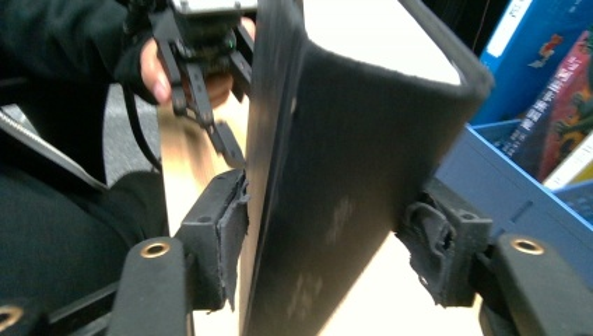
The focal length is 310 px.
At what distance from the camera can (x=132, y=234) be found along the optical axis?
0.312m

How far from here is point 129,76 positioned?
30.4 centimetres

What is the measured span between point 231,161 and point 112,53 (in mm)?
196

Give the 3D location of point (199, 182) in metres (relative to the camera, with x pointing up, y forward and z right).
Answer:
(-0.015, 0.313, -0.100)

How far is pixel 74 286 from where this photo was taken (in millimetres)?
224

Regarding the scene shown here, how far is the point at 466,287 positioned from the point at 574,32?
0.371m

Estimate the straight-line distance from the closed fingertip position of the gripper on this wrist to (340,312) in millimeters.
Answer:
161

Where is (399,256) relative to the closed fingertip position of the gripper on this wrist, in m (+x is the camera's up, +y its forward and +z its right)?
(-0.073, 0.160, 0.084)

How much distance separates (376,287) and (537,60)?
291mm

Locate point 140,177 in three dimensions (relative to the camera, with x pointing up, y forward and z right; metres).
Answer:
(-0.011, 0.377, -0.193)

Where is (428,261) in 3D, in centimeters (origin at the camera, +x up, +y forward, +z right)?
(-2.4, 7.7, 3.4)

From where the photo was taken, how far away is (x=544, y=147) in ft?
1.012

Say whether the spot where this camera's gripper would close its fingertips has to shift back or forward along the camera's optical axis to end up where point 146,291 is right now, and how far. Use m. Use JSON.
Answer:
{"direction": "back", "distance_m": 0.058}

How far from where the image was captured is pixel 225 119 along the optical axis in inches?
15.55

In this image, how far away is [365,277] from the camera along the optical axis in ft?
0.834

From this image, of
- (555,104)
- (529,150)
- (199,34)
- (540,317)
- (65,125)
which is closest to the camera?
(540,317)

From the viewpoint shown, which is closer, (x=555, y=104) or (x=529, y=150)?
(x=555, y=104)

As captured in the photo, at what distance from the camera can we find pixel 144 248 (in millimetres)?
65

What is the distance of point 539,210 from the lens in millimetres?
220

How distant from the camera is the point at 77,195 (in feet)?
1.103

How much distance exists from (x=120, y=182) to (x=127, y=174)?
0.014 metres

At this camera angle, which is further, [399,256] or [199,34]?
[399,256]

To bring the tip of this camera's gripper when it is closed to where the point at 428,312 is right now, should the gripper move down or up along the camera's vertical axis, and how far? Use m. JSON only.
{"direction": "down", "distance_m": 0.107}

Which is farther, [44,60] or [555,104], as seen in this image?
[44,60]

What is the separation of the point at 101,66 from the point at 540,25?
0.454 meters

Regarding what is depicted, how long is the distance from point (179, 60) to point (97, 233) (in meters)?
0.168

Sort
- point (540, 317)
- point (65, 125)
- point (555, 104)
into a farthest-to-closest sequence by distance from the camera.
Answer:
point (65, 125) > point (555, 104) > point (540, 317)
